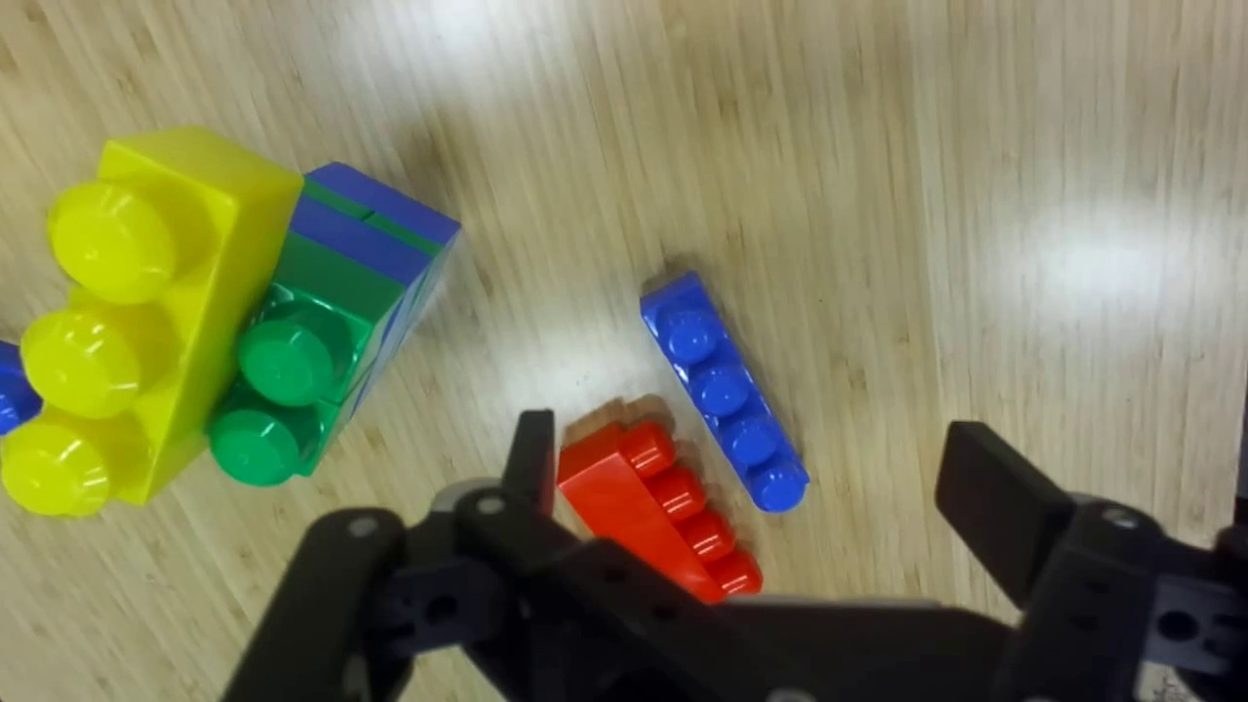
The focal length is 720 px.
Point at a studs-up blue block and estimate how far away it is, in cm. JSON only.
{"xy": [678, 310], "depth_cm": 32.3}
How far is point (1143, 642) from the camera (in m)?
0.084
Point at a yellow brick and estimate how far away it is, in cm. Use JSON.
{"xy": [167, 232], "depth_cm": 15.6}
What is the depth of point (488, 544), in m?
0.106
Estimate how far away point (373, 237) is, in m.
0.272
